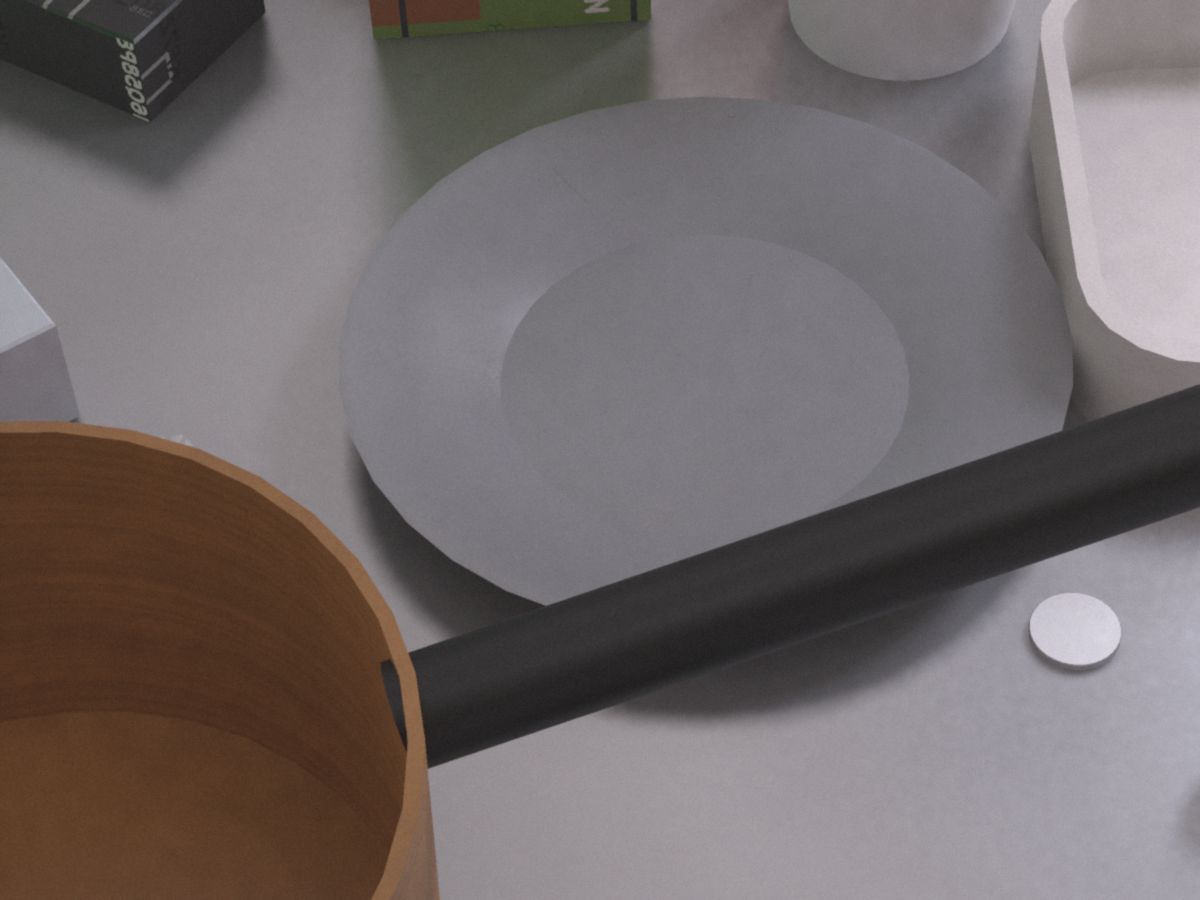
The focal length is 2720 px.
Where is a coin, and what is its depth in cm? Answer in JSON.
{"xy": [1074, 631], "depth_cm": 61.4}
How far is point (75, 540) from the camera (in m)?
0.56
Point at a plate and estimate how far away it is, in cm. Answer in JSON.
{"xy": [688, 337], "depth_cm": 67.5}
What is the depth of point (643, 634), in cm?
49.4
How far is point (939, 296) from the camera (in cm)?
67.4
